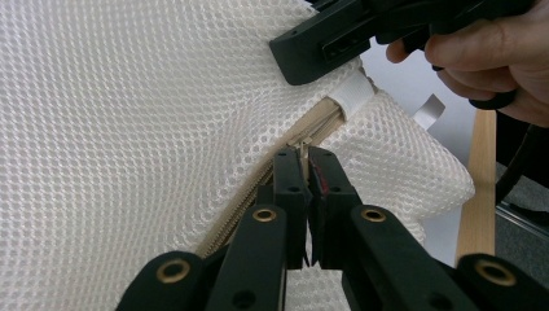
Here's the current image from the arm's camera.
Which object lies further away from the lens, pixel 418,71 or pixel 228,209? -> Pixel 418,71
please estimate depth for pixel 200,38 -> 13.9 centimetres
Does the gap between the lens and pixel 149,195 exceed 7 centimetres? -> Yep
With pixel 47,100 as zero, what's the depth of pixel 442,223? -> 5.6 centimetres
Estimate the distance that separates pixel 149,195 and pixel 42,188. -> 4.5 centimetres
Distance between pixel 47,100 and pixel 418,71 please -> 31.3 centimetres
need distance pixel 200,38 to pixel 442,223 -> 19.4 centimetres
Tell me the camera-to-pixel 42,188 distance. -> 12.5 centimetres
